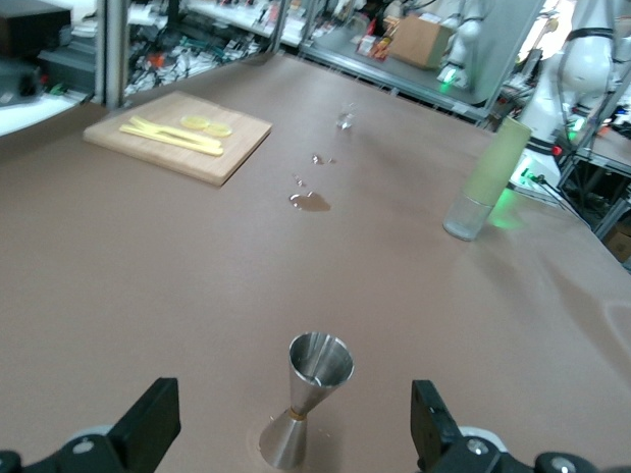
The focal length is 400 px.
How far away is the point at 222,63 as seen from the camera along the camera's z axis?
52.55 inches

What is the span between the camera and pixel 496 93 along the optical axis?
7.622ft

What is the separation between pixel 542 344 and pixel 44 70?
1000 millimetres

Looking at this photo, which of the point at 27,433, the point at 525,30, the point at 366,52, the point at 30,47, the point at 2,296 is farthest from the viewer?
the point at 366,52

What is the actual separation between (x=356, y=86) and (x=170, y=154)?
1.264m

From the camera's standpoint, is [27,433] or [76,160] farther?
[76,160]

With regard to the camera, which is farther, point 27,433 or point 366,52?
point 366,52

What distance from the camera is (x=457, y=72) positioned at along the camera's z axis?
2834 mm

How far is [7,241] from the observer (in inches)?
16.96

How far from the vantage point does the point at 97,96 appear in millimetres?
740

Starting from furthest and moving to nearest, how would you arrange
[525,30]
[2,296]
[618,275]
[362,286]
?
[525,30] → [618,275] → [362,286] → [2,296]

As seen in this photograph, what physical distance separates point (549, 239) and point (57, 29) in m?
1.167

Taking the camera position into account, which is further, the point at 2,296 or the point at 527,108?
the point at 527,108

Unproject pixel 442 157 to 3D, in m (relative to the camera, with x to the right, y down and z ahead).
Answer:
(0.394, -0.244, 1.213)

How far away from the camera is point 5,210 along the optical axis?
46.8 centimetres

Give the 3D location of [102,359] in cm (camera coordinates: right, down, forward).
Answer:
(-19.0, 10.9, 35.1)

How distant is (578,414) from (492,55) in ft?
9.054

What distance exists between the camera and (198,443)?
0.316 meters

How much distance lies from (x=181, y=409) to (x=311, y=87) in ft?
4.318

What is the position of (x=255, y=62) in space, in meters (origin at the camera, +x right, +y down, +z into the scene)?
(-0.228, -0.660, 1.499)

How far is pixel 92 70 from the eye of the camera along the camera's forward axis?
2.519ft

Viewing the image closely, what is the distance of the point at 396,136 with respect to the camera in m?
1.250

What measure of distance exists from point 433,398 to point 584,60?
113.8 centimetres
